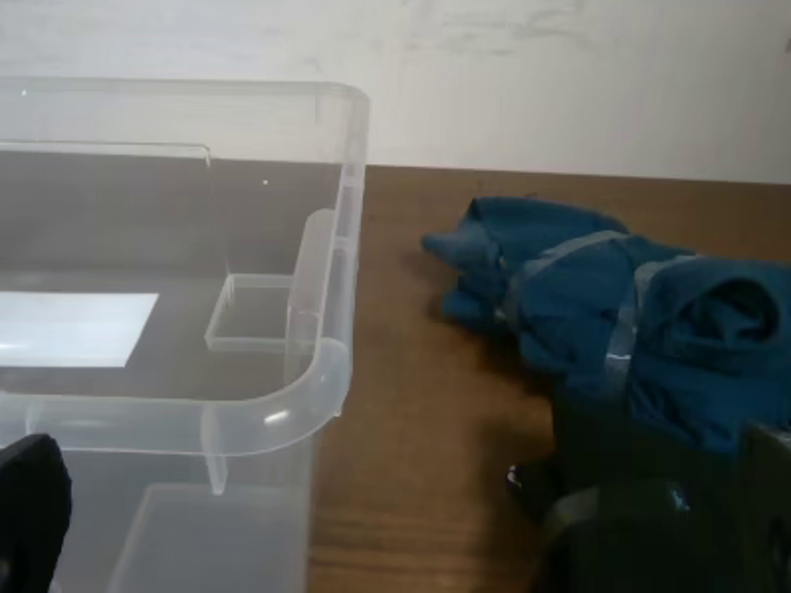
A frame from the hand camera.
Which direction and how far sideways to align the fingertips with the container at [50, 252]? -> Left 222mm.
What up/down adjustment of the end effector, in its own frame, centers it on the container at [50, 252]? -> Down 122mm.
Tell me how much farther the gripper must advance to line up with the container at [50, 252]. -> ~318mm.
